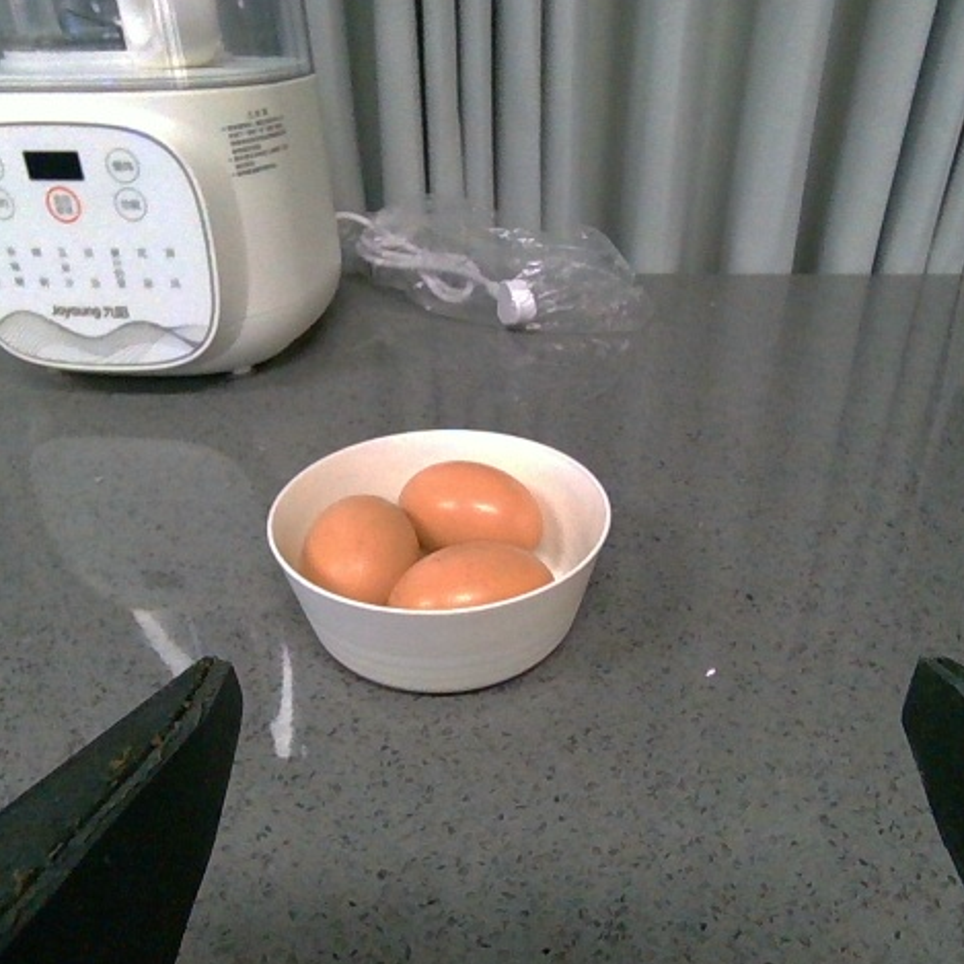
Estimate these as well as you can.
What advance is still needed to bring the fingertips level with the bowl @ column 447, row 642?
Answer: Roughly 117 mm.
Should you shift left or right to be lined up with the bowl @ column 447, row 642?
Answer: Left, I think.
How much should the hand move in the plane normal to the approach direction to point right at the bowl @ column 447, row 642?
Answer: It's 22 mm left and 93 mm down in the gripper's frame.
